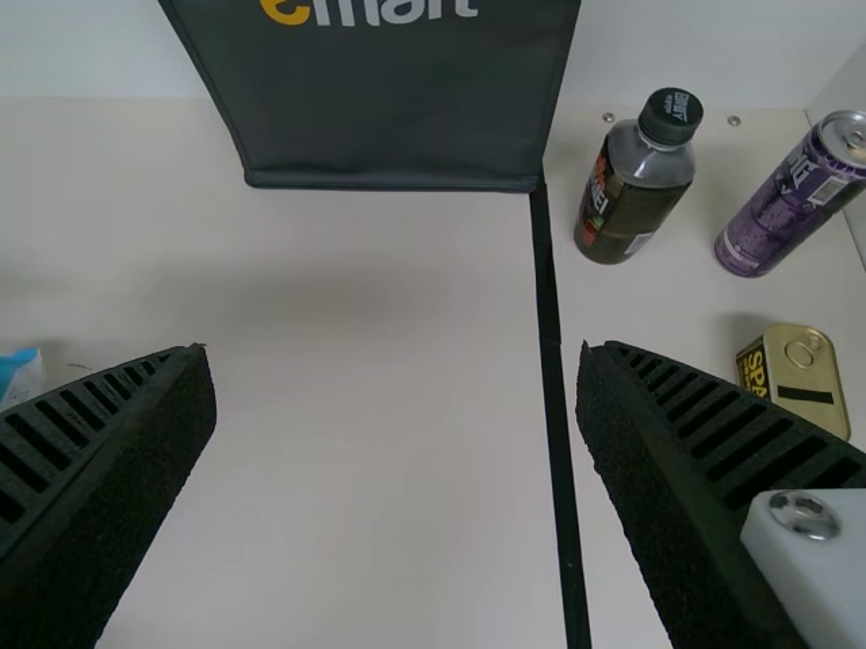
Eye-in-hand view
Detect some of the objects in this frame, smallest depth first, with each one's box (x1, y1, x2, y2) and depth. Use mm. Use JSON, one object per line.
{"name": "purple beverage can", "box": [714, 111, 866, 277], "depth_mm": 380}
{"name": "dark plastic bottle", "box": [575, 88, 704, 264], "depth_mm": 395}
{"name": "gold spam can", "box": [736, 323, 850, 441], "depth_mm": 418}
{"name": "black emart bag", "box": [160, 0, 579, 192], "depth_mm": 441}

